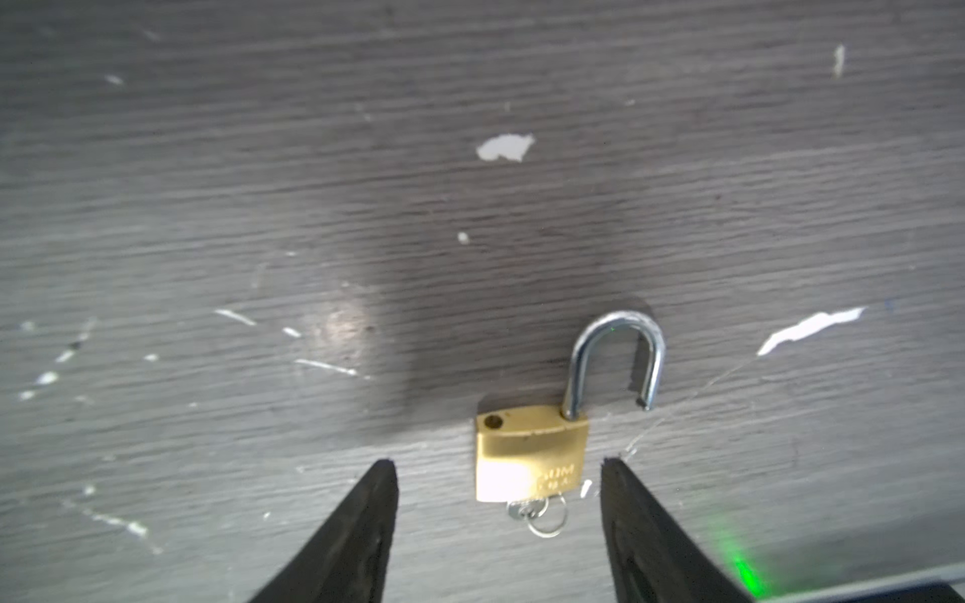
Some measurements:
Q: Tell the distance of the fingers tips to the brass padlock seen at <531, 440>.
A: approx. 0.016 m
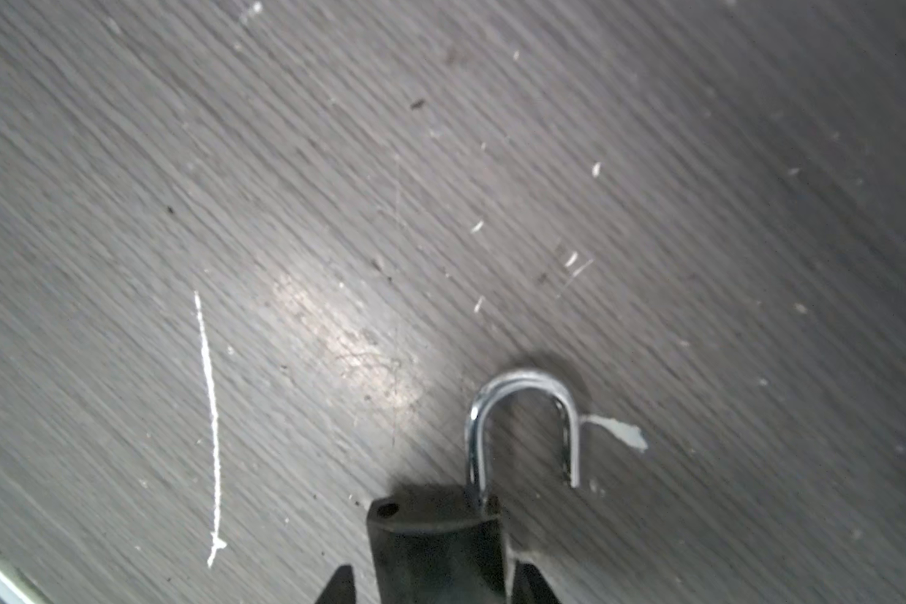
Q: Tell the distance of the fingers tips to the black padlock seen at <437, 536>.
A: approx. 0.011 m
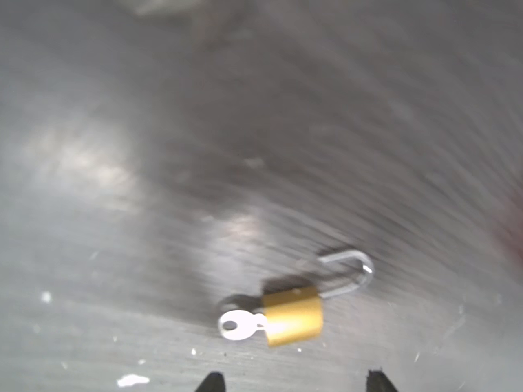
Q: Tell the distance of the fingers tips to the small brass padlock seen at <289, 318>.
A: approx. 0.024 m
